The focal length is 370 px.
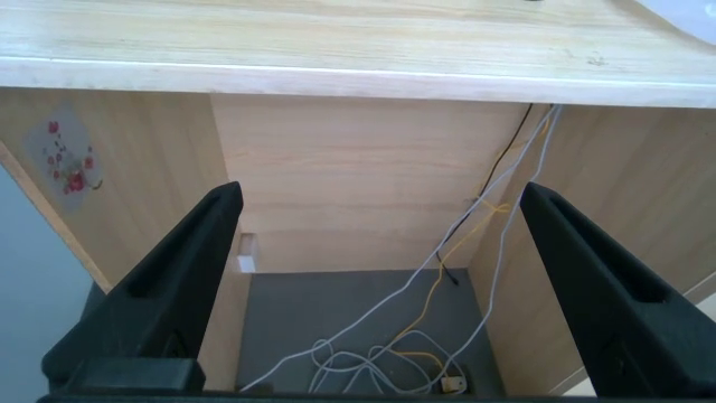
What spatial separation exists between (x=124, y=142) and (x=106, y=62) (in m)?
0.18

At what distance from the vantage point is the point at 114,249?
350mm

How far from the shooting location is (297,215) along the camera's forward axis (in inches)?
36.88

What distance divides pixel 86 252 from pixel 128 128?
5.60 inches

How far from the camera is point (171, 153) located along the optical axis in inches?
19.34

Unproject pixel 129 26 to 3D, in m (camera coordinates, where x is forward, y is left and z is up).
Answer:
(0.243, 0.156, 0.126)

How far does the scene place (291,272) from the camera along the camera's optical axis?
1132 millimetres

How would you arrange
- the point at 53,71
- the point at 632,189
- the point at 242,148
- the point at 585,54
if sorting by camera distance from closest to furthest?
1. the point at 53,71
2. the point at 585,54
3. the point at 632,189
4. the point at 242,148

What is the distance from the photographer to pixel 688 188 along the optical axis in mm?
516

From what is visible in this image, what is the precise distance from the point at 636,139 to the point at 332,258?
77.8 centimetres

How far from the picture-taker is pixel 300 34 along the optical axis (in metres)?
0.24

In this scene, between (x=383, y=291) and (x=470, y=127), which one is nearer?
(x=470, y=127)

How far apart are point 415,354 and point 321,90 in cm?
92.6

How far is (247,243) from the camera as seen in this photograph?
95.1 centimetres

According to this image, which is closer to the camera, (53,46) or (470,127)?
(53,46)

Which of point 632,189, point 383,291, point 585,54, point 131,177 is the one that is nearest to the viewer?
point 585,54

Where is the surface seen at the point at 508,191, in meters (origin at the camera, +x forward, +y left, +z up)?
(0.925, -0.380, 0.050)

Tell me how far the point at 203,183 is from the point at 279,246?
1.413 ft

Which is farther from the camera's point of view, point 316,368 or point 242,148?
point 316,368

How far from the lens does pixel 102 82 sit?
0.743ft

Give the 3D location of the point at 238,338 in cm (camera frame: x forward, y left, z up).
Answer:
(97.5, 32.2, -34.0)

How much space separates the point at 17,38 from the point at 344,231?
0.81 m

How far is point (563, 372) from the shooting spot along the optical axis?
2.523ft
